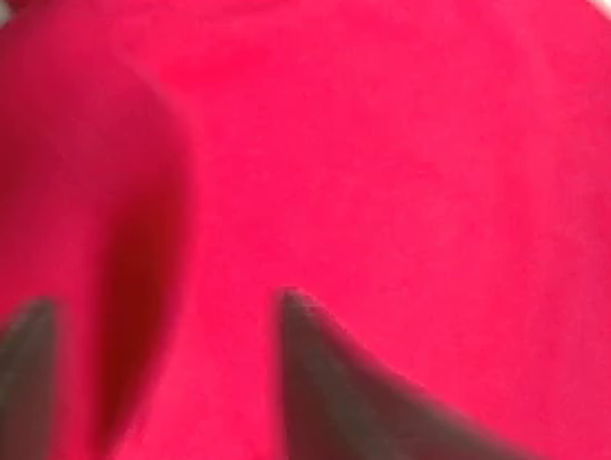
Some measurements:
[request] Would you say the spot at pixel (189, 396) is behind the spot at pixel (392, 176), depth-wise, from the camera's view?
[reply] No
[request] What distance is there between the spot at pixel (69, 338) and the spot at pixel (232, 338), in meters? A rough figure will do.
[reply] 0.07 m
[request] Who is nearer to the camera, the spot at pixel (25, 65) or the spot at pixel (569, 456)?
[reply] The spot at pixel (25, 65)
[request] The spot at pixel (232, 338) is it farther from camera than the spot at pixel (69, 338)?
[reply] Yes
[request] For the log: distance between the spot at pixel (476, 190) and the spot at pixel (392, 176), in meters? A rough figure will do.
[reply] 0.05 m
[request] Judge whether the spot at pixel (476, 190) lies more than 0.18 m away from the camera.
[reply] Yes
